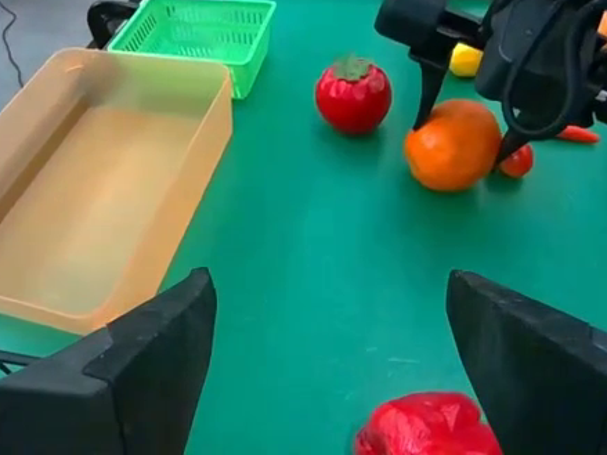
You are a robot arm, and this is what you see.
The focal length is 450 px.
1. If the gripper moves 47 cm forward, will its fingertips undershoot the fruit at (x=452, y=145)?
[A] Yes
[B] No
B
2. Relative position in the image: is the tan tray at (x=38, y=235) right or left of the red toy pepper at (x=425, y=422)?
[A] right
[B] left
B
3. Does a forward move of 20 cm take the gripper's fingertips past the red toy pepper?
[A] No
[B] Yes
B
